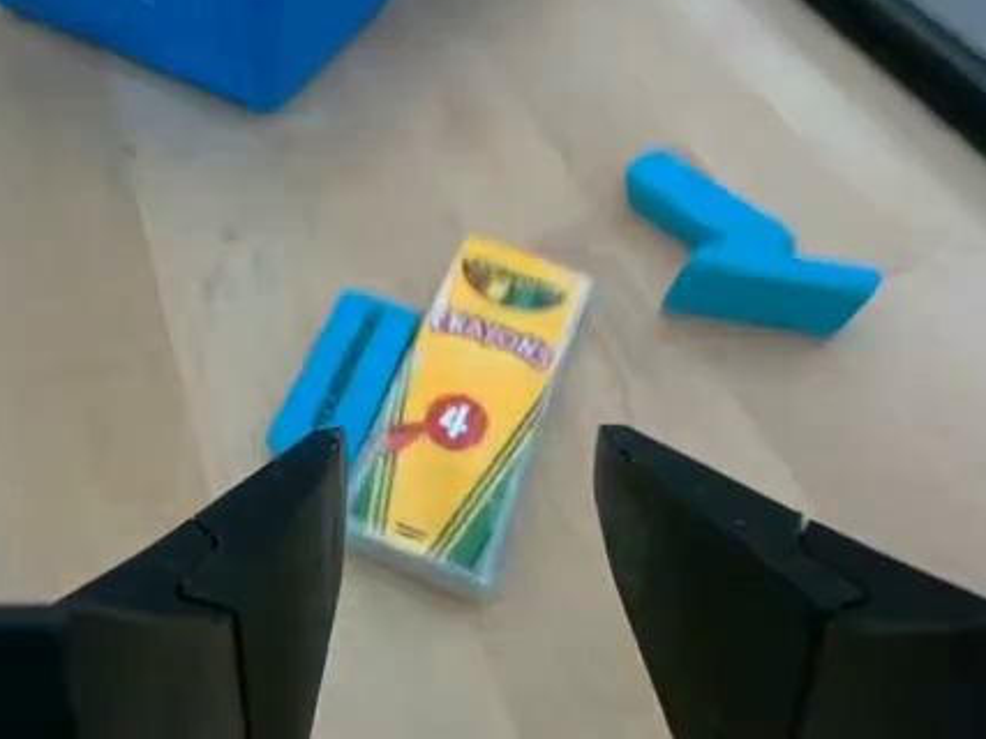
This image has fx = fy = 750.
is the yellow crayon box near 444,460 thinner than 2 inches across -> Yep.
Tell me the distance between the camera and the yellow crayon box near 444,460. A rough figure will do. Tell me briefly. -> Somewhere near 7 inches.
